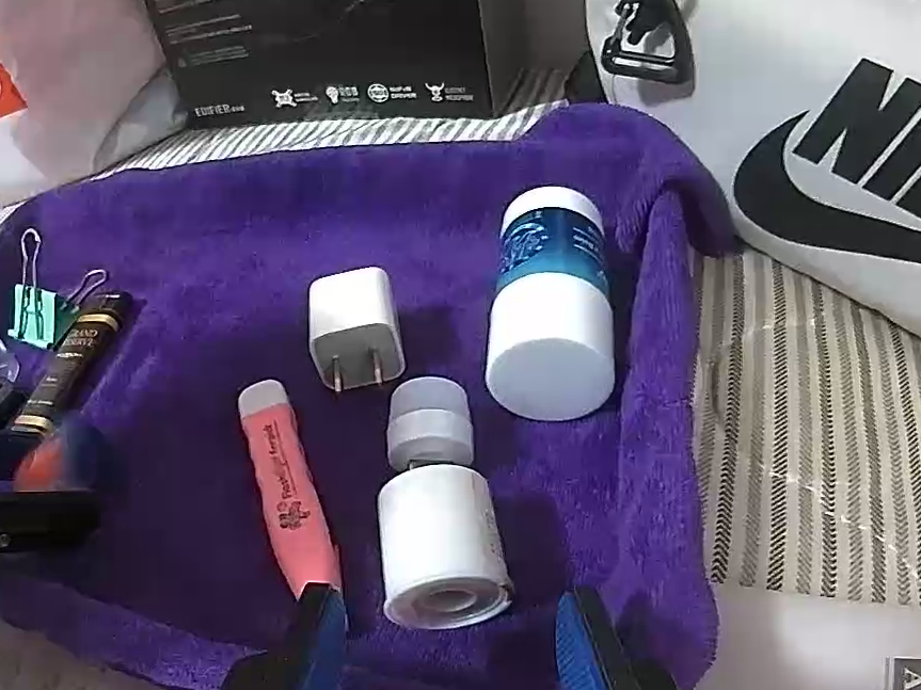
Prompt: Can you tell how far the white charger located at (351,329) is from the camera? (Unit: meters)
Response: 0.195 meters

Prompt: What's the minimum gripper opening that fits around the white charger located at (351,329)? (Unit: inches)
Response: 1.1 inches

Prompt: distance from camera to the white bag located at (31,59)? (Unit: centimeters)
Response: 28.4 centimeters

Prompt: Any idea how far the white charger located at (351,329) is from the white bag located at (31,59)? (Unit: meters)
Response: 0.304 meters

